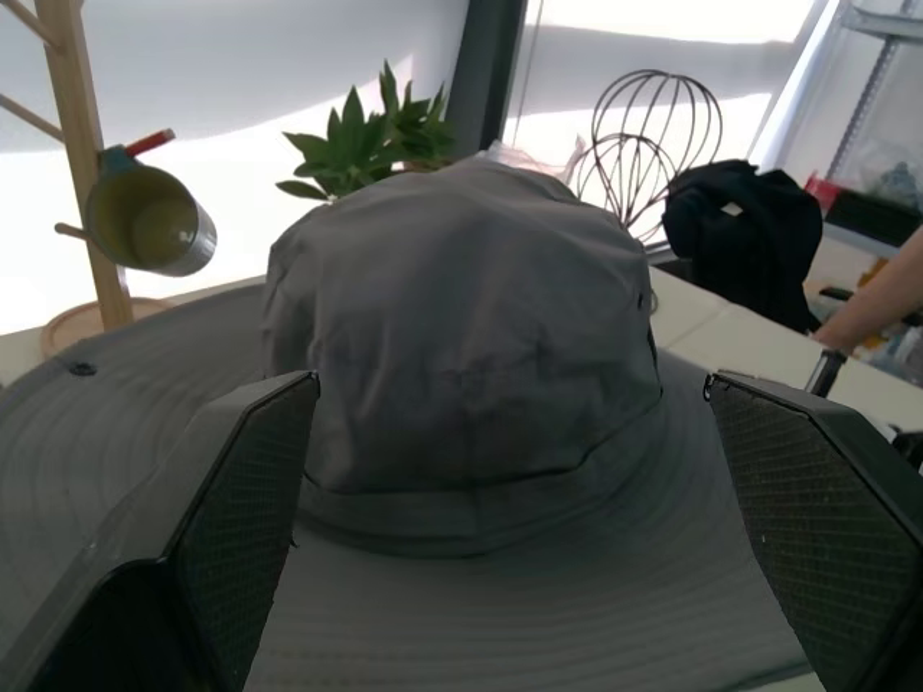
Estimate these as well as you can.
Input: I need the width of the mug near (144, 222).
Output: The mug near (144, 222): about 106 mm.
